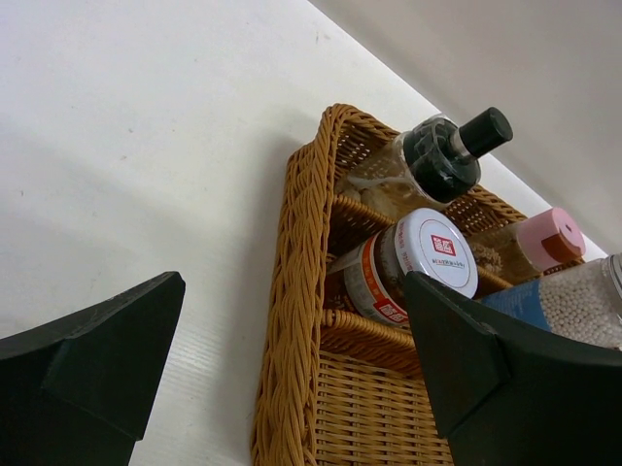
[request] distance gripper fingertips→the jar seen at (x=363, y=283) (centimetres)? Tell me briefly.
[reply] Approximately 9.5 centimeters.
